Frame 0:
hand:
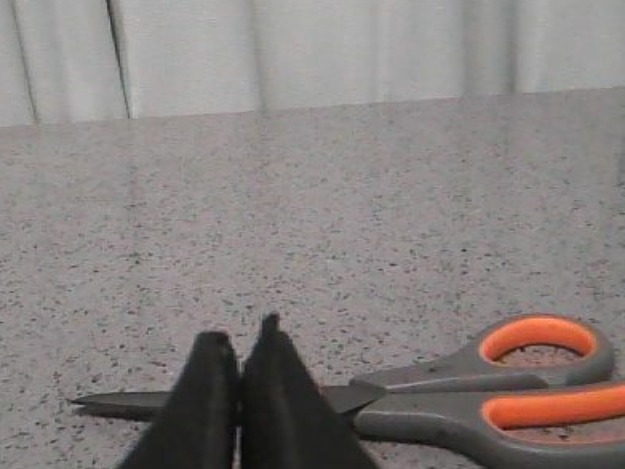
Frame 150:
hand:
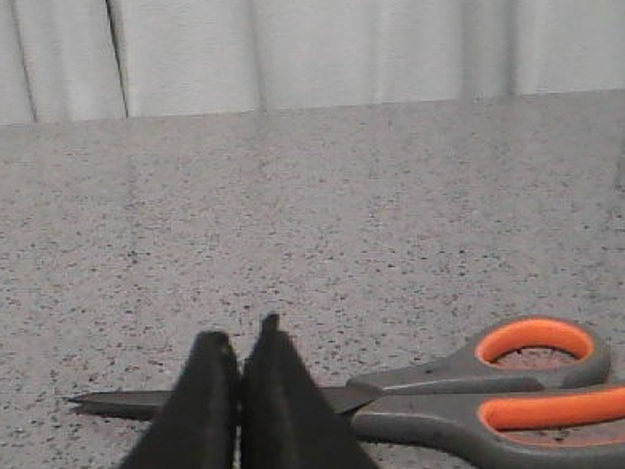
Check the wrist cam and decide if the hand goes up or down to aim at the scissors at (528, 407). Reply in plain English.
Looks like down.

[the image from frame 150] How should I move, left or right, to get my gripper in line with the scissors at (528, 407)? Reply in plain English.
Easy: right.

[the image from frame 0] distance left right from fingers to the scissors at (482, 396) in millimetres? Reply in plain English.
For the scissors at (482, 396): 79 mm to the right.

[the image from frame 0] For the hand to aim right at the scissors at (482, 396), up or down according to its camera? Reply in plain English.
I'd say down.

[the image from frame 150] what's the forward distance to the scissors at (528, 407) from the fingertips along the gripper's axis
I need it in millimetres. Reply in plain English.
Around 110 mm to go.

